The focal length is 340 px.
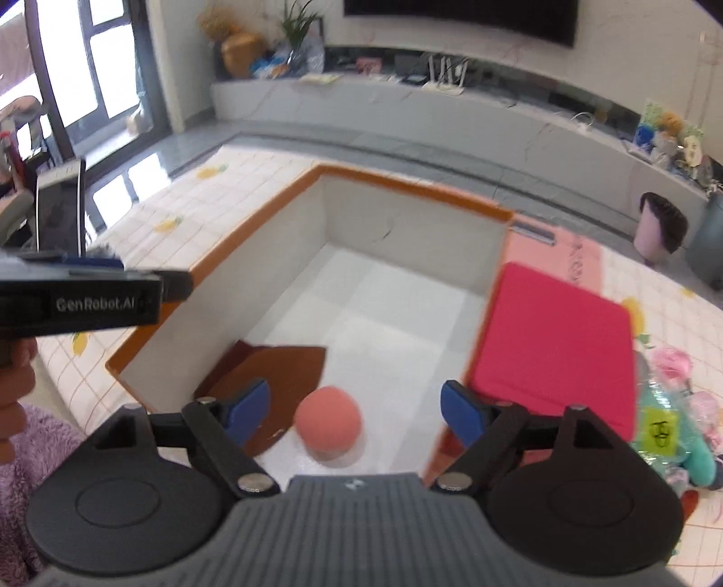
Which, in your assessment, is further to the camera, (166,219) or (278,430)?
(166,219)

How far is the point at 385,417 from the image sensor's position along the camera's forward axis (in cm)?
27.9

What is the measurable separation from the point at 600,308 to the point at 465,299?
166 millimetres

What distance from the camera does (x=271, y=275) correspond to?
13.59 inches

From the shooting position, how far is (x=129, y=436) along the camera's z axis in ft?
0.22

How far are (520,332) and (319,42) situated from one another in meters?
2.10

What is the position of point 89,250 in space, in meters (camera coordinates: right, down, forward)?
(-0.440, -0.087, 0.422)

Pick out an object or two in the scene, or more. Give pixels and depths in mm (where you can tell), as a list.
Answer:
- pink ball [328,423]
- red lid [554,348]: 185 mm
- orange-rimmed white box [407,190]: 318 mm

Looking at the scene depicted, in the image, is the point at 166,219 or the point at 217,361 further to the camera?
the point at 166,219

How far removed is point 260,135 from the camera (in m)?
1.74

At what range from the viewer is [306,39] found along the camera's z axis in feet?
5.06

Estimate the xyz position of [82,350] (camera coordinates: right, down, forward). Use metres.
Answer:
(-0.348, 0.059, 0.322)

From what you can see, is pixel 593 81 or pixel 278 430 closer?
pixel 278 430

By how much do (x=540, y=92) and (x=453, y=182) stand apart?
0.77m

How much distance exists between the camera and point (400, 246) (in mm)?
370

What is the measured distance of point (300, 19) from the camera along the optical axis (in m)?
1.41

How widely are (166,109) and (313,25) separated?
3.872 feet

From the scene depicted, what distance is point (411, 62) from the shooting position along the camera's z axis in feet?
4.80
